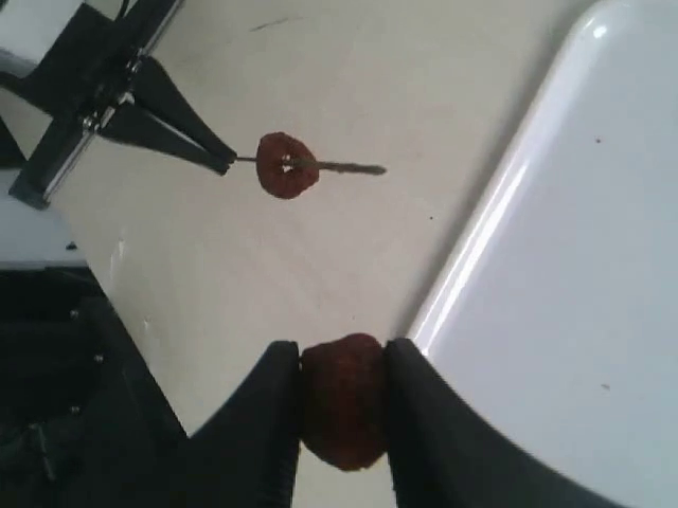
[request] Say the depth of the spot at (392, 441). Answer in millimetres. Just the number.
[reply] 106
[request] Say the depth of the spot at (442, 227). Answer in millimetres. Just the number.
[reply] 333
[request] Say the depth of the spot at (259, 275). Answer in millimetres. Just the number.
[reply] 431
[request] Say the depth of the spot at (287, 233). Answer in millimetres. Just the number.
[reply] 416
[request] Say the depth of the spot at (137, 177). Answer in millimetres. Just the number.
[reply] 557
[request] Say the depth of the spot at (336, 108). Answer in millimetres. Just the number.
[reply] 398
